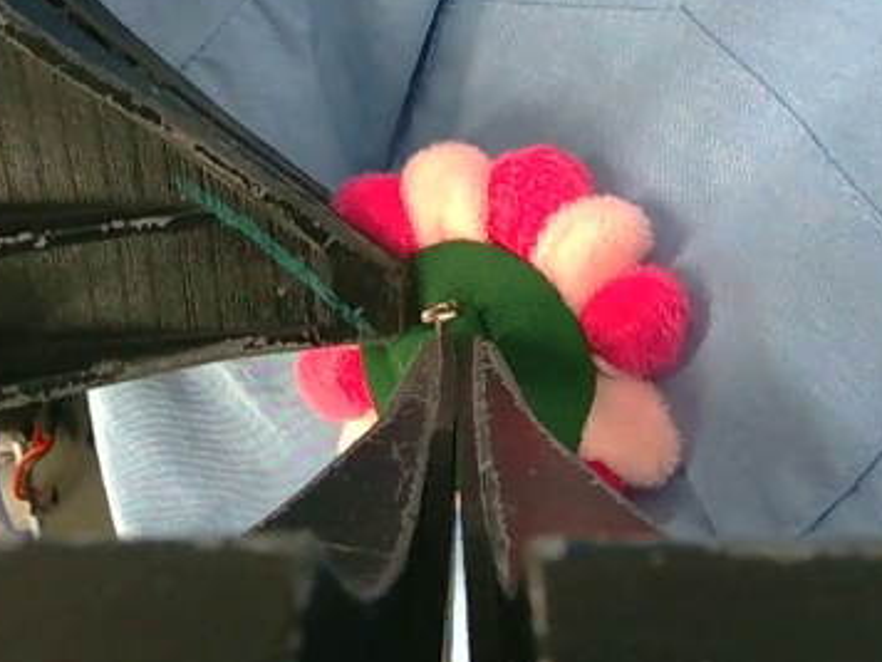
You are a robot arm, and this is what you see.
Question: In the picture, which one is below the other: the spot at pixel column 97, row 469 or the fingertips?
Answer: The spot at pixel column 97, row 469.

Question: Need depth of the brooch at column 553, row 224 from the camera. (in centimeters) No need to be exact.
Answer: Around 15cm.

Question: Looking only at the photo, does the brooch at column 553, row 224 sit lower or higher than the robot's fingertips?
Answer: Higher.

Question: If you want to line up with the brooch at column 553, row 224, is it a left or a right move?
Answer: Right.

